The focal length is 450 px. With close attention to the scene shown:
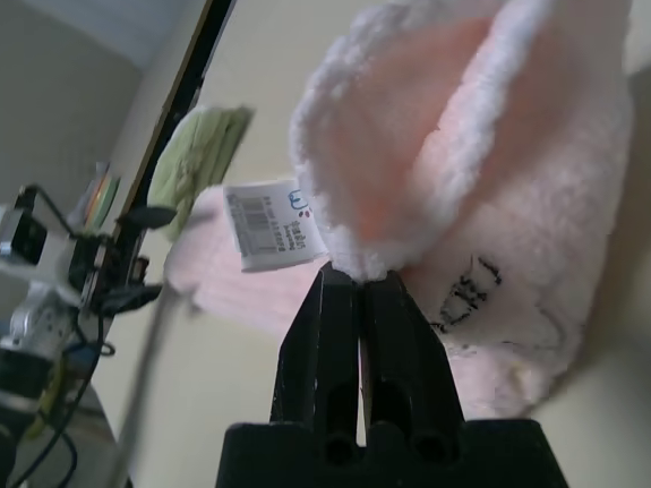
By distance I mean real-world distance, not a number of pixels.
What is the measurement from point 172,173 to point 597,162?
0.460 m

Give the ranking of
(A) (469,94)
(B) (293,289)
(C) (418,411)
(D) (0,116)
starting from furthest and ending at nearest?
1. (D) (0,116)
2. (B) (293,289)
3. (A) (469,94)
4. (C) (418,411)

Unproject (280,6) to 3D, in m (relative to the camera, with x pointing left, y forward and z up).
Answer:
(0.060, 0.581, 0.315)

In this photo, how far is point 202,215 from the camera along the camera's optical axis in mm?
453

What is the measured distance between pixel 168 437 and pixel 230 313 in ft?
0.371

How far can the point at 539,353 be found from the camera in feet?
0.426

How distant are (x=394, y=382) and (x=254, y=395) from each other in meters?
0.214

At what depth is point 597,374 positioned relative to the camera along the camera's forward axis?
0.134 meters

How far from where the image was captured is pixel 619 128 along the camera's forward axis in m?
0.119

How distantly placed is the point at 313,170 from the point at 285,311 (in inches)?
6.70

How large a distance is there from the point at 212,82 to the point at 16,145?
154.2 centimetres

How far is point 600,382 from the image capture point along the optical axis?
13.3cm

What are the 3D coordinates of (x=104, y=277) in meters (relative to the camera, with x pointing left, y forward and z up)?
(0.201, 0.399, -0.031)

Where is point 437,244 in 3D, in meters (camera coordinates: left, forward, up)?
(-0.030, 0.120, 0.000)

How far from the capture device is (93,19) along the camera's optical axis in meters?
1.845

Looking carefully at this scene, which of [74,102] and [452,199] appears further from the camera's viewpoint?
[74,102]

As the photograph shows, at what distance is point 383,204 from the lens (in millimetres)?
125

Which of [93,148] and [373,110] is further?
[93,148]

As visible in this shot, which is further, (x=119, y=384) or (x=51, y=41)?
(x=51, y=41)

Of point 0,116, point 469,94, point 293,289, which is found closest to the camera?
point 469,94

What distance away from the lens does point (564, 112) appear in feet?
0.384

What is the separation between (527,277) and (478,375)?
36 mm

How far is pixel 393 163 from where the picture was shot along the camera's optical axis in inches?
5.05
